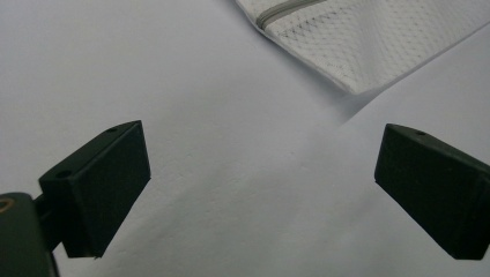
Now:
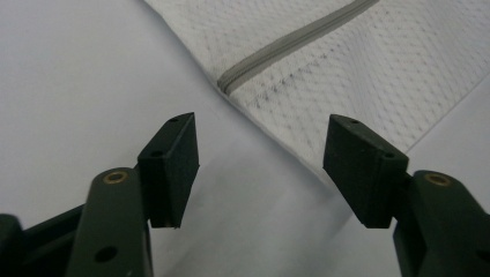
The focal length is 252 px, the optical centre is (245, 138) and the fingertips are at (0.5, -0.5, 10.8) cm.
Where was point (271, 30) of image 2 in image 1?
out of view
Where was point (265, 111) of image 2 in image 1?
[293, 39]
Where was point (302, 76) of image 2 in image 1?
[321, 20]
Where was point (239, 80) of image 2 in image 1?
[273, 17]
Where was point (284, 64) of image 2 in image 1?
[308, 10]
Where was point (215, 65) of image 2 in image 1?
[255, 7]
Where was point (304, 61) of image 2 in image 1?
[324, 10]
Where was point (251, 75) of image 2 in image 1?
[282, 15]
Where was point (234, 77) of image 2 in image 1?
[269, 16]
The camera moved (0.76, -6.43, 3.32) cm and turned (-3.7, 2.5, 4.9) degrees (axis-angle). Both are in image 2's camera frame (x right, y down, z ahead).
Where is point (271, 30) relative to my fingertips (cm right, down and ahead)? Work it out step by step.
Match in image 1: out of view, so can't triangulate
Depth by eye: about 15.7 cm
Right of the camera = (x - centre x) * depth / focal length = (271 - 245) * 15.7 / 252 = 1.6 cm
Down from the camera = (y - centre y) * depth / focal length = (30 - 138) * 15.7 / 252 = -6.7 cm
Offset = (right, down, depth) - fingertips = (1.6, -6.7, 15.7) - (0.5, -0.5, 10.8) = (1.1, -6.2, 4.9) cm
If I closed now, would that point be between the fingertips? no
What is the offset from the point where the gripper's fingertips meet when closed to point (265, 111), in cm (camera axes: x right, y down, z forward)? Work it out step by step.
Match in image 1: (293, 39)
Lens distortion: small
Without the rotation = (293, 39) rotated by (3.7, -2.5, -4.9) degrees = (273, 17)
Disparity in y = 17 - 111 = -94 px
Pixels from centre = 17 - 138 = -121 px
Depth = (focal length * move down - pixels from centre * move ahead) / disparity = (252 * (-6.43) - (-121) * 3.32) / (-94) = (-1620.36 - (-401.72)) / (-94) = -1218.64 / (-94) = 13.0 cm
Right of the camera = (x - centre x) * depth / focal length = (265 - 245) * 13.0 / 252 = 1.0 cm
Down from the camera = (y - centre y) * depth / focal length = (111 - 138) * 13.0 / 252 = -1.4 cm
Offset = (right, down, depth) - fingertips = (1.0, -1.4, 13.0) - (0.5, -0.5, 10.8) = (0.5, -0.9, 2.2) cm
If I closed now, would that point be between the fingertips? no
